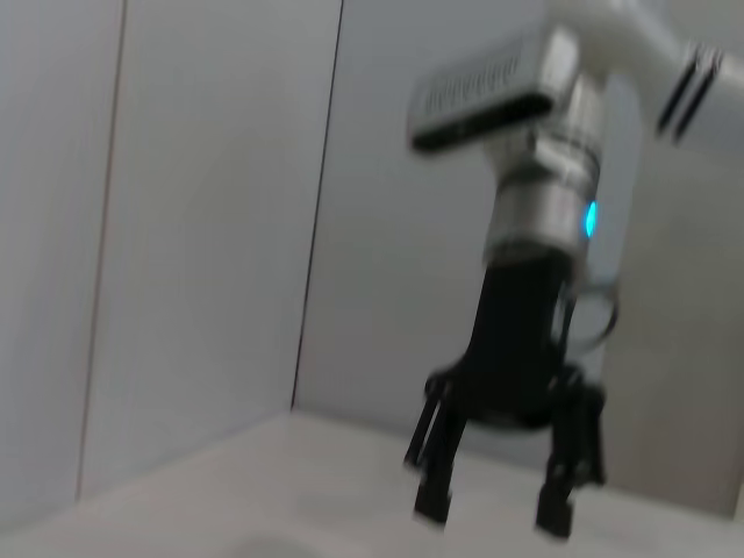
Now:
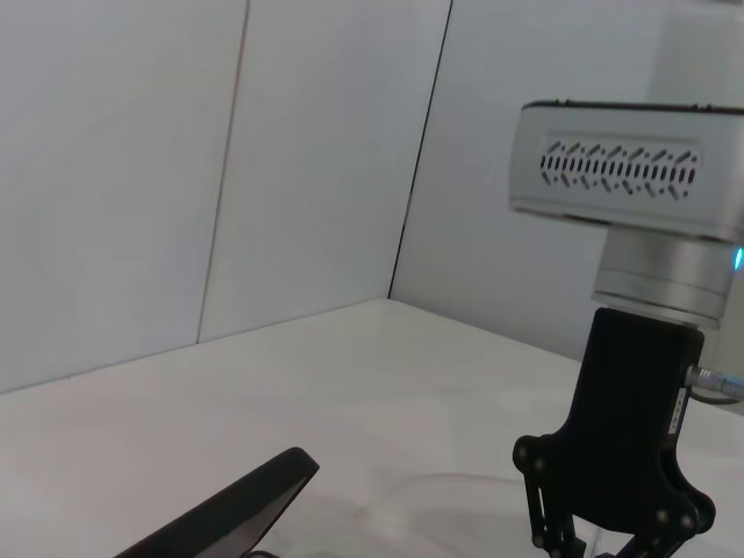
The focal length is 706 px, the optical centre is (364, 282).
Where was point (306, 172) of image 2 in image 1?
[193, 295]
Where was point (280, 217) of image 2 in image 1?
[168, 346]
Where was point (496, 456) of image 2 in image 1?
out of view
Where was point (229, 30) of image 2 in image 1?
[98, 167]
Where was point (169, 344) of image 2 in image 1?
[44, 505]
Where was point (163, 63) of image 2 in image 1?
[22, 210]
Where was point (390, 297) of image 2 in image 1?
[294, 405]
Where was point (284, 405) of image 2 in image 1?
out of view
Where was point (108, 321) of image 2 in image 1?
out of view
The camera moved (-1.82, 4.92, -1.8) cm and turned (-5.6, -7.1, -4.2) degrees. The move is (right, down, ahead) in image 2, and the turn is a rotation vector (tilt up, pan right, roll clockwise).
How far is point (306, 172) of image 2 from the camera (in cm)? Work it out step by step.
Same point in image 1: (193, 295)
Lens distortion: small
With the camera's turn undone = (193, 295) rotated by (5.6, 7.1, 4.2) degrees = (285, 217)
Disparity in y = 217 - 172 = 45 px
Pixels from centre = 217 - 282 = -65 px
Depth = (focal length · move down - pixels from centre · move ahead) / disparity = (706 · 4.92 - (-65) · (-1.8)) / 45 = (3473.52 - 117) / 45 = 3356.52 / 45 = 74.6 cm
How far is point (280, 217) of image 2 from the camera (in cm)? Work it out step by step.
Same point in image 1: (168, 346)
Lens distortion: small
With the camera's turn undone = (168, 346) rotated by (5.6, 7.1, 4.2) degrees = (258, 265)
Disparity in y = 265 - 217 = 48 px
Pixels from centre = 265 - 282 = -17 px
Depth = (focal length · move down - pixels from centre · move ahead) / disparity = (706 · 4.92 - (-17) · (-1.8)) / 48 = (3473.52 - 30.6) / 48 = 3442.92 / 48 = 71.7 cm
